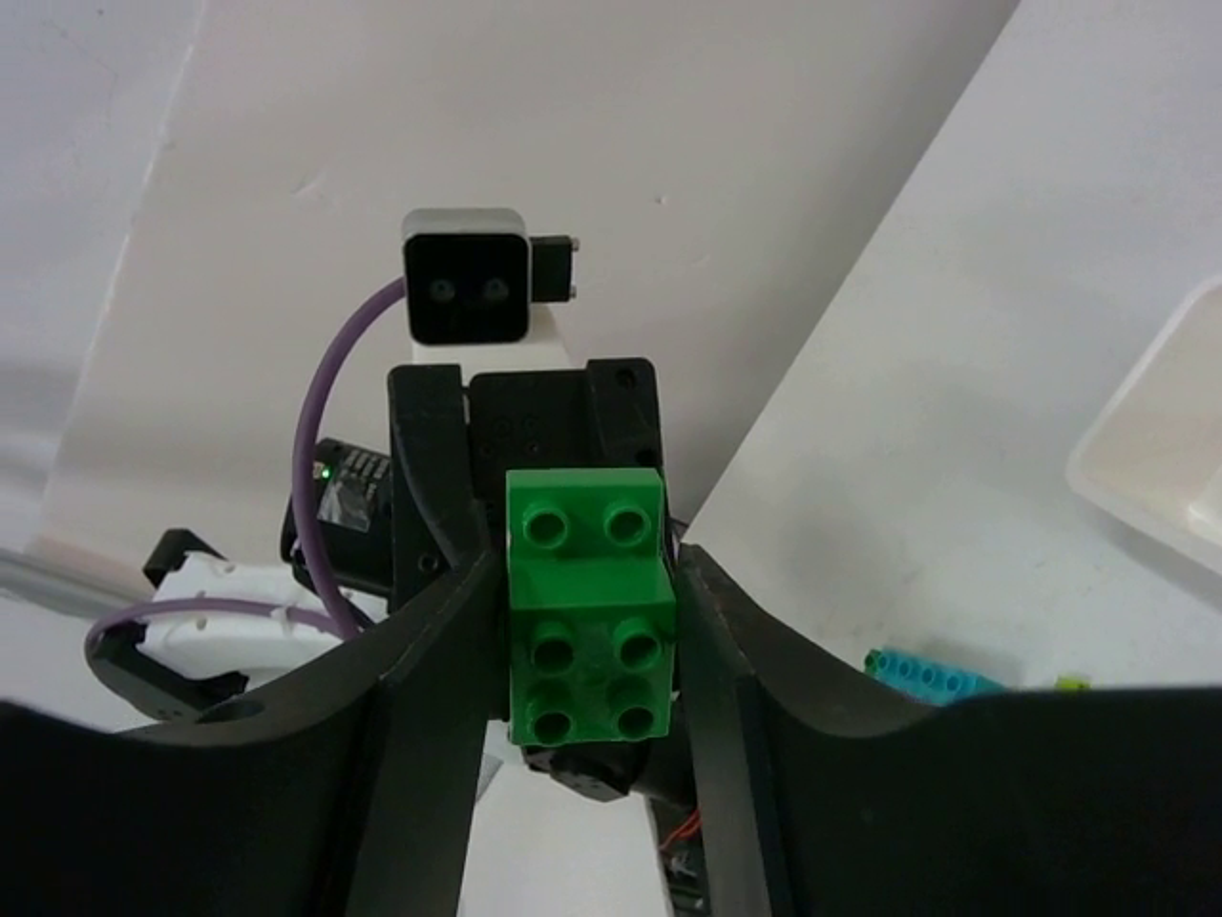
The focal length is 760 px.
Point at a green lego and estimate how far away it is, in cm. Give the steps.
Position in the image: (592, 593)
Endpoints: (588, 468), (594, 739)
Apparent span = sqrt((594 - 588)**2 + (739 - 468)**2) = 271 px
Actual span ~ 5.1 cm
Distance = focal length * actual span / apparent span = 760 * 5.1 / 271 = 14.3 cm
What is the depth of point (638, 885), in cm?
56.1
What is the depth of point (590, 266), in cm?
68.4
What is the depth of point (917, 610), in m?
0.426
